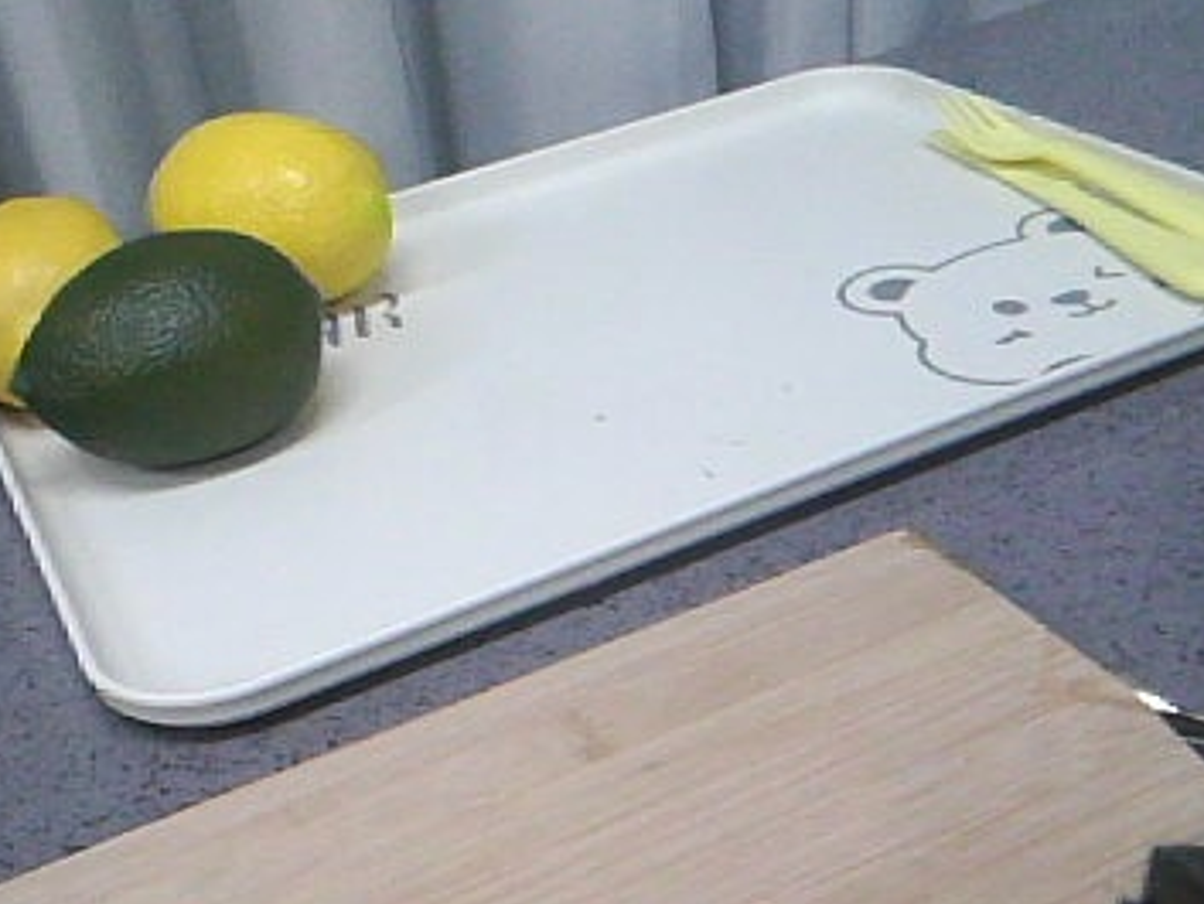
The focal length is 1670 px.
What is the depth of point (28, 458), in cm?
50.3
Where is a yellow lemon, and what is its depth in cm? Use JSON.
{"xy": [284, 179], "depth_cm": 52.5}
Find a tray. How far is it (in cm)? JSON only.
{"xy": [649, 332], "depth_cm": 51.9}
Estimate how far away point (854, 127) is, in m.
0.640
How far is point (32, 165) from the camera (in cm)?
61.2
